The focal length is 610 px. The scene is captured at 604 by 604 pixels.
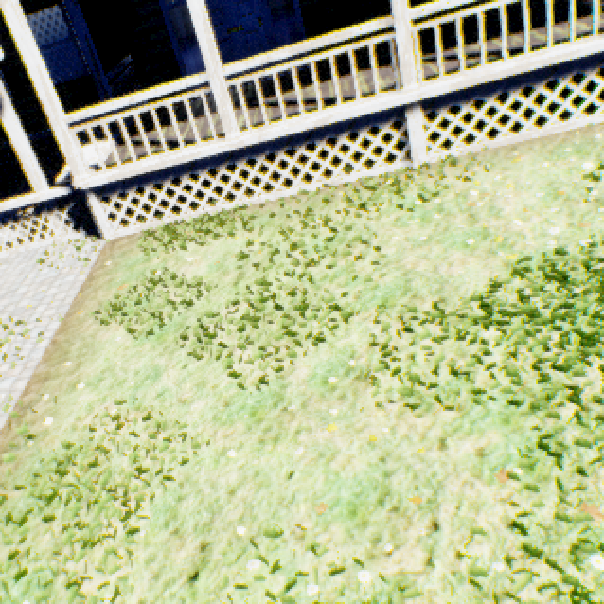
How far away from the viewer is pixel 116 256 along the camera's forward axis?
29.8 feet

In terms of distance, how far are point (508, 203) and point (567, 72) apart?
7.66 ft

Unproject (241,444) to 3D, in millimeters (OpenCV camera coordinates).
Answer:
(-547, 1213, 5137)

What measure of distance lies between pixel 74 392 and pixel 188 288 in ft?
6.70

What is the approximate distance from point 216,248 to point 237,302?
1702 mm

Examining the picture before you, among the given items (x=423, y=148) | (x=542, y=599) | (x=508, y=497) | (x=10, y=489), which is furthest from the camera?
(x=423, y=148)

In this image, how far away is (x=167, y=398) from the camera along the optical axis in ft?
19.2

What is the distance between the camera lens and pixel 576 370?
201 inches

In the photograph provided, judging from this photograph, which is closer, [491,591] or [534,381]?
[491,591]

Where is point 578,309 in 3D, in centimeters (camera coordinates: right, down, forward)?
(229, 7, 577)

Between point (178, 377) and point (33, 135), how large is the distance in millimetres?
10199

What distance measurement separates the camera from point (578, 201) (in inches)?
292

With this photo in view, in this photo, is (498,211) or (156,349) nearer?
(156,349)

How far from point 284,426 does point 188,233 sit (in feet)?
15.6

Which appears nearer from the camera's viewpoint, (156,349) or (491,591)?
(491,591)

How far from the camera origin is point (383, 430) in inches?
193

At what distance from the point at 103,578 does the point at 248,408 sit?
1.92 m

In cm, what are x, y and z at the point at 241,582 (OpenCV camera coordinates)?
(-43, 188, 404)

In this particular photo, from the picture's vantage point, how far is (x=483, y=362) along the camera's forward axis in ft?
17.9

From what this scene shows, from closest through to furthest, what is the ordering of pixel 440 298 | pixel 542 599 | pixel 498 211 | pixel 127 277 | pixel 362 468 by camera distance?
pixel 542 599 → pixel 362 468 → pixel 440 298 → pixel 498 211 → pixel 127 277

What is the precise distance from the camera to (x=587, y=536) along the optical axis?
399 centimetres

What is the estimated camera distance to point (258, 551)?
4.22 meters

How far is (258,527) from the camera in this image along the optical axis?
4.39 meters
